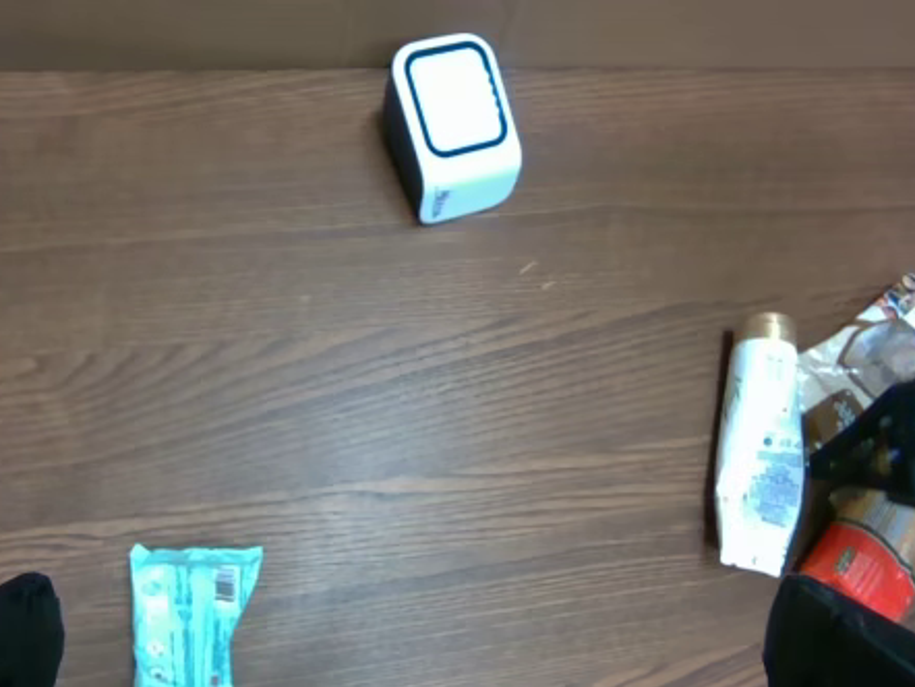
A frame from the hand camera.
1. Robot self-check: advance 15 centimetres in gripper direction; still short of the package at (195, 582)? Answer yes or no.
yes
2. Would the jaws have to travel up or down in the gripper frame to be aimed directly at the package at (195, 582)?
down
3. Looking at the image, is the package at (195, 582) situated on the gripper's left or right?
left
